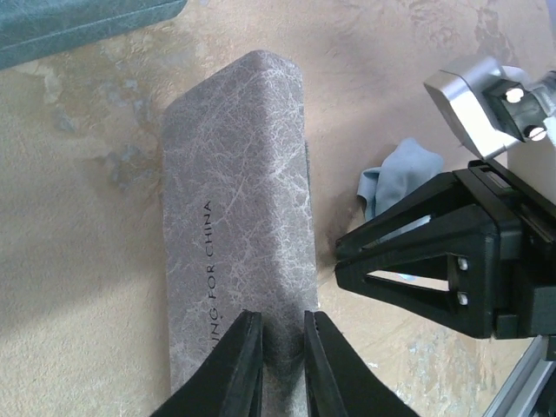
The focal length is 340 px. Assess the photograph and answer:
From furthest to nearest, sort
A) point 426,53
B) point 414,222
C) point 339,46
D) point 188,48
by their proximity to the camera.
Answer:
point 426,53 > point 339,46 > point 414,222 > point 188,48

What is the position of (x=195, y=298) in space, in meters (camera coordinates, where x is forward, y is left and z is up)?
(0.120, 0.029, -0.031)

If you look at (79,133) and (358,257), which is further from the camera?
(358,257)

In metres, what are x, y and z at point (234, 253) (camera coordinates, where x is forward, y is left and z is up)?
(0.105, 0.014, -0.013)

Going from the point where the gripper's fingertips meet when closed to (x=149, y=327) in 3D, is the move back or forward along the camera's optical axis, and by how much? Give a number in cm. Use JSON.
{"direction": "forward", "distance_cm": 5.6}

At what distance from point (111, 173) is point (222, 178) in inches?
2.70

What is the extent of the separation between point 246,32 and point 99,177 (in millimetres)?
118

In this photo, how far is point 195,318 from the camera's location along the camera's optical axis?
120 millimetres

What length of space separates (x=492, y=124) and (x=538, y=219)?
0.045 metres

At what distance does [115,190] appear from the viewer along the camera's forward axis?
15.1 centimetres

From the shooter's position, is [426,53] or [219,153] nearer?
[219,153]

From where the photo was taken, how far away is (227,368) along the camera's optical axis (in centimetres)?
6.2

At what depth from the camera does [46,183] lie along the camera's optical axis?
137 mm

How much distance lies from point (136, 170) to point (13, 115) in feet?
0.164

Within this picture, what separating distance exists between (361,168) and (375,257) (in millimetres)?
80

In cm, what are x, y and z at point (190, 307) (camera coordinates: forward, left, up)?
(12.2, 3.2, -3.6)

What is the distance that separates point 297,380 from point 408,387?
7.25 inches

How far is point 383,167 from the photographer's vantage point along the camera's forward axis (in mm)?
231

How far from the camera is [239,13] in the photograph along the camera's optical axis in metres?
0.196

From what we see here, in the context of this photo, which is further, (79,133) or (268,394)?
(79,133)

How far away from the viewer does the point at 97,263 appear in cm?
14.4

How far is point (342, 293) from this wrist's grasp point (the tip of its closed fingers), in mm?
126

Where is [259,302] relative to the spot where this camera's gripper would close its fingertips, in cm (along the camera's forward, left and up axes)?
(0.1, 0.7, 0.7)

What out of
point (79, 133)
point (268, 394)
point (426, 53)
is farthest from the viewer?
point (426, 53)

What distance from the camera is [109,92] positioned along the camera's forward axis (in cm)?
15.3

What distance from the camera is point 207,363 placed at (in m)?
0.064

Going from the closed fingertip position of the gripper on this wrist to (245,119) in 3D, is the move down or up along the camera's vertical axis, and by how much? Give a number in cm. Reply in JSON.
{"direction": "up", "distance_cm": 6.2}
